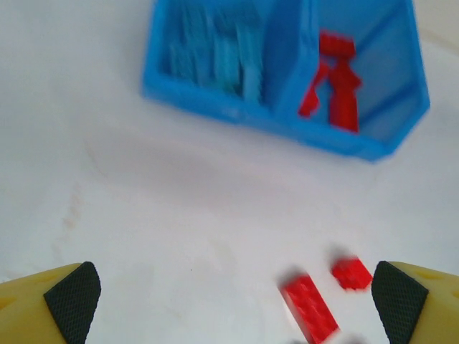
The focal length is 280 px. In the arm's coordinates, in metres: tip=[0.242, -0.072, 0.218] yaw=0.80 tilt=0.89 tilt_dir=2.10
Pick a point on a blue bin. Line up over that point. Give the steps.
Blue bin: pixel (289, 25)
Where the gripper would land: (170, 285)
Gap right in the image ~ 0.106 m
Gap up in the image ~ 0.276 m
Image right, in the arm's axes = (cos(yaw), sin(yaw)) = (cos(0.80), sin(0.80)) = (0.697, 0.717)
Image up, in the arm's axes = (-sin(yaw), cos(yaw)) = (-0.717, 0.697)
Move = gap right * image right + gap up * image up = 0.106 * (0.697, 0.717) + 0.276 * (-0.717, 0.697) = (-0.124, 0.268) m
Target = tip + move = (0.242, -0.072) + (-0.124, 0.268) = (0.118, 0.196) m
Length of the move = sqrt((-0.124)**2 + 0.268**2) = 0.295 m
Lined up before the move (within 0.02 m)? 0.295 >= 0.02, so no
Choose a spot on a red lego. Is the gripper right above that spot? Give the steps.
Red lego: pixel (313, 315)
Where the gripper would land: (170, 285)
Gap right in the image ~ 0.143 m
Gap up in the image ~ -0.031 m
Image right, in the arm's axes = (cos(yaw), sin(yaw)) = (cos(0.80), sin(0.80)) = (0.697, 0.717)
Image up, in the arm's axes = (-sin(yaw), cos(yaw)) = (-0.717, 0.697)
Move = gap right * image right + gap up * image up = 0.143 * (0.697, 0.717) + (-0.031) * (-0.717, 0.697) = (0.122, 0.081) m
Target = tip + move = (0.242, -0.072) + (0.122, 0.081) = (0.364, 0.009) m
Length of the move = sqrt(0.122**2 + 0.081**2) = 0.146 m
Lined up (within 0.02 m)? 0.146 >= 0.02, so no
